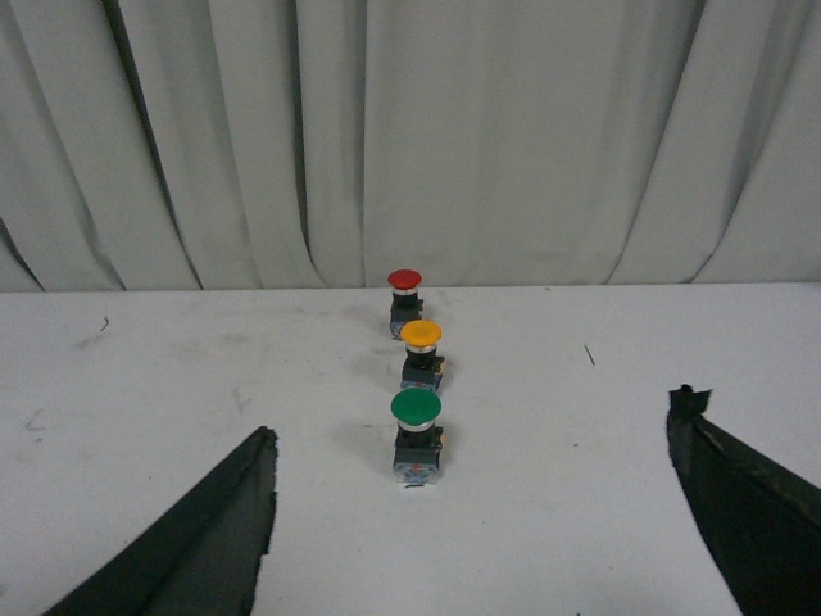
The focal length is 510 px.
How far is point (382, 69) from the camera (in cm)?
51.8
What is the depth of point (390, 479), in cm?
42.1
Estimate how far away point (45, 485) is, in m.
0.42
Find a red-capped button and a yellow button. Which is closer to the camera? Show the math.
Red-capped button: at (403, 279), depth ≈ 56.9 cm
Yellow button: at (420, 333), depth ≈ 47.1 cm
Depths: 47.1 < 56.9
Answer: yellow button
